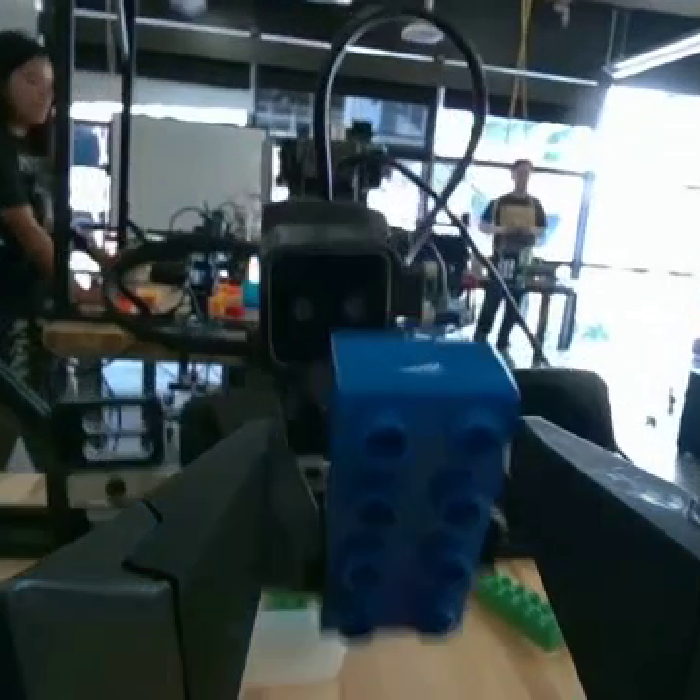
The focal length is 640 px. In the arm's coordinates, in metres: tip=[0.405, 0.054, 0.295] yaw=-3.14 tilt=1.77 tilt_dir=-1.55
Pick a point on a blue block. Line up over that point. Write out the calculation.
Blue block: pixel (417, 477)
Where the gripper would land: (412, 455)
Error right in the picture: about 0.002 m
Error up in the picture: about 0.002 m
Picture right, in the arm's axes = (cos(yaw), sin(yaw)) = (cos(-3.14), sin(-3.14)) = (-1.000, -0.002)
Picture up, in the arm's axes = (-sin(yaw), cos(yaw)) = (0.002, -1.000)
Move = error right * picture right + error up * picture up = 0.002 * (-1.000, -0.002) + 0.002 * (0.002, -1.000) = (-0.002, -0.002) m
Goal = tip + move = (0.405, 0.054) + (-0.002, -0.002) = (0.403, 0.052) m
Distance to move = sqrt((-0.002)^2 + (-0.002)^2) = 0.003 m
Already lined up (within 0.02 m)? 0.003 < 0.02, so yes
